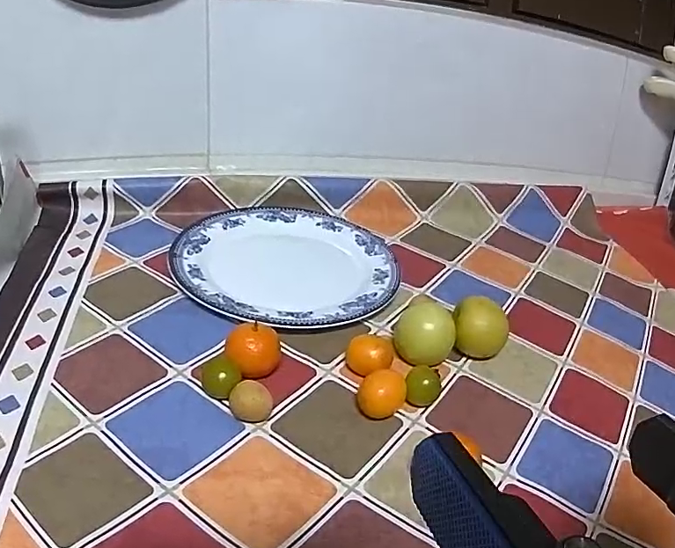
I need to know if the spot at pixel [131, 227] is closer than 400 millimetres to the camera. No.
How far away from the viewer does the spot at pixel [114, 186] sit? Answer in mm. 561 millimetres.
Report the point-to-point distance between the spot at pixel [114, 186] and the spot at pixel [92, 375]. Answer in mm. 277 millimetres.
